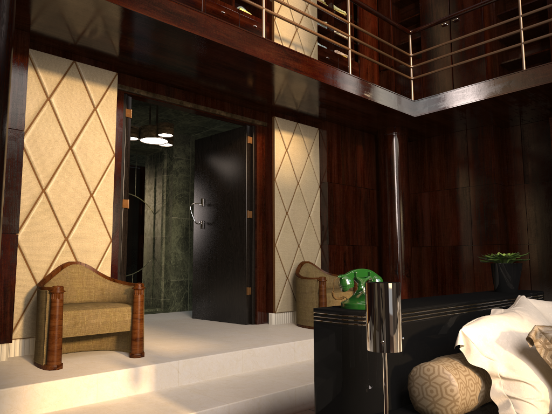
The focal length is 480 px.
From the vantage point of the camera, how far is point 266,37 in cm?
446

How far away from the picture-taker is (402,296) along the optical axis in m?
4.74

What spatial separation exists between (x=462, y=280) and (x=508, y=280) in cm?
272

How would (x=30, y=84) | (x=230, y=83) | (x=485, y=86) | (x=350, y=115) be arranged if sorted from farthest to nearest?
1. (x=350, y=115)
2. (x=485, y=86)
3. (x=230, y=83)
4. (x=30, y=84)

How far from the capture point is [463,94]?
4.26m

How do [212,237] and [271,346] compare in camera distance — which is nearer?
[271,346]

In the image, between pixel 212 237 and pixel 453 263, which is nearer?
pixel 212 237

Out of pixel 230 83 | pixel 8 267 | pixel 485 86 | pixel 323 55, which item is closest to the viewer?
pixel 8 267

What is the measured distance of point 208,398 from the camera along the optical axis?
2393 mm

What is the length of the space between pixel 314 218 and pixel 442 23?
2559 mm

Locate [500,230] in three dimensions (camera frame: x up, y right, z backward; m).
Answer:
(-0.23, 2.23, -4.75)

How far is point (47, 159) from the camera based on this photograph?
9.77ft

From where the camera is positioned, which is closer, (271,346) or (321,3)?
(271,346)

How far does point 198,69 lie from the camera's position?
11.4 ft

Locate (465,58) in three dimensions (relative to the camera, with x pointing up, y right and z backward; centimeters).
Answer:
(153, 195, -492)

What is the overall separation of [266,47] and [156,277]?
10.3 feet

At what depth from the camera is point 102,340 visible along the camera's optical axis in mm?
2965

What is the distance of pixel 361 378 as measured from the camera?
1.47m

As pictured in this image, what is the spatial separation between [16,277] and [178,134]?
301cm

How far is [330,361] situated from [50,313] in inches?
63.8

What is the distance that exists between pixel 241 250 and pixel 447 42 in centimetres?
271

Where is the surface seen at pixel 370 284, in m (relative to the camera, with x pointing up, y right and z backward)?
(-0.21, 0.25, -1.27)

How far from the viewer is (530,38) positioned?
4.85m
